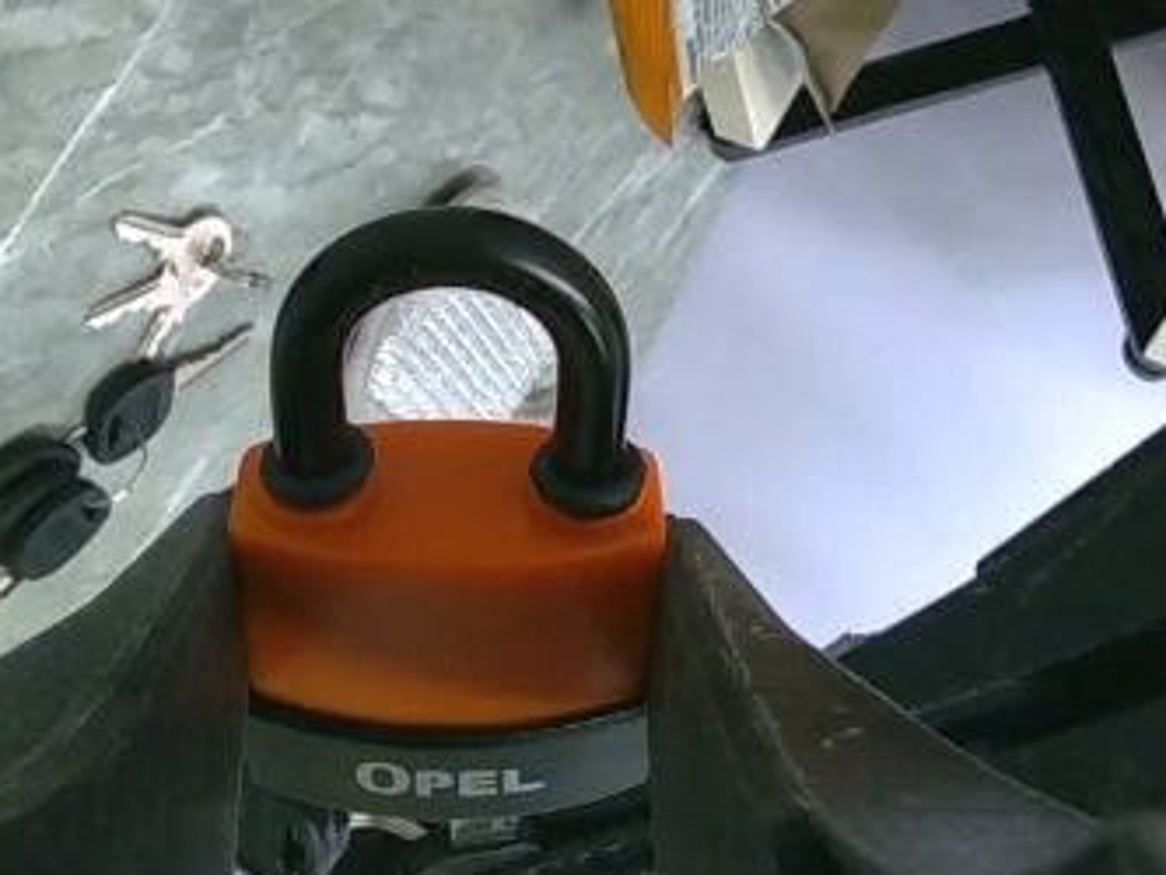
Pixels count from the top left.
In reality, the orange padlock is 0.041 metres wide.
Checking the key at (127, 407) against the orange padlock, the one with less depth is the orange padlock.
